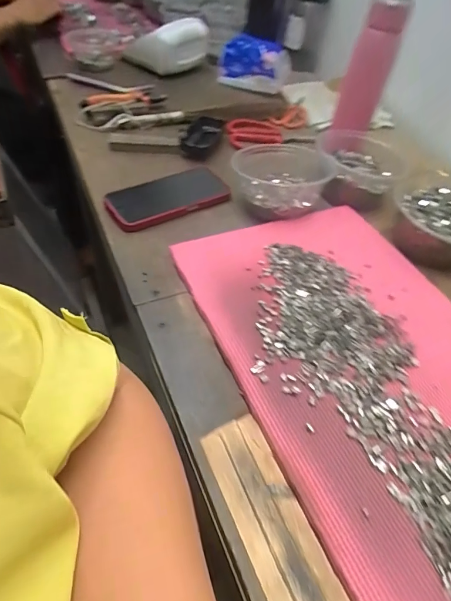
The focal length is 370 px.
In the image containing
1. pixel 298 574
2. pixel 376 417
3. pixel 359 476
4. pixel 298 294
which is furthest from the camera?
pixel 298 294

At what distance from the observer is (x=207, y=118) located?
665 millimetres

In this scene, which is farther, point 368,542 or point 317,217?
point 317,217

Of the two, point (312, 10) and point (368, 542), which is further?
point (312, 10)

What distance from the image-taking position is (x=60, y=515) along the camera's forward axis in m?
0.154

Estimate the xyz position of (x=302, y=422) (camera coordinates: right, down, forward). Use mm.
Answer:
(65, 103, 317)

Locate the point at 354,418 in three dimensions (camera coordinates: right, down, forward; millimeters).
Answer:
(111, 101, 321)

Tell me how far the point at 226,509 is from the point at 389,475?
12.9 centimetres

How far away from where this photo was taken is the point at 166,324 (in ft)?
1.280

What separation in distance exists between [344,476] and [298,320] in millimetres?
149

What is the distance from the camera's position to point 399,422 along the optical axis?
320 millimetres

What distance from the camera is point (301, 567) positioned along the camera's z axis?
0.858 feet

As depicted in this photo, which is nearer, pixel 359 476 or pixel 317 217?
pixel 359 476

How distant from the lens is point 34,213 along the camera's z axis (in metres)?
0.878

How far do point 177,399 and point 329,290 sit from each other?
0.647 feet

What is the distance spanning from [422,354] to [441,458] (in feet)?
0.338

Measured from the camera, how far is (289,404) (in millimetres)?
328

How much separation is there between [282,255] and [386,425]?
0.214 meters

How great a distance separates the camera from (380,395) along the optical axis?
33.6cm

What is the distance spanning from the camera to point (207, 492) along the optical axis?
0.293 meters

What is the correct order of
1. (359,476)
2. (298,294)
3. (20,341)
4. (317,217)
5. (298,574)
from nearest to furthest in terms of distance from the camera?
1. (20,341)
2. (298,574)
3. (359,476)
4. (298,294)
5. (317,217)

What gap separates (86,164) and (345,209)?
41.8 cm

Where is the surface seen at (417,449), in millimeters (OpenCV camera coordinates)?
(158, 122, 307)
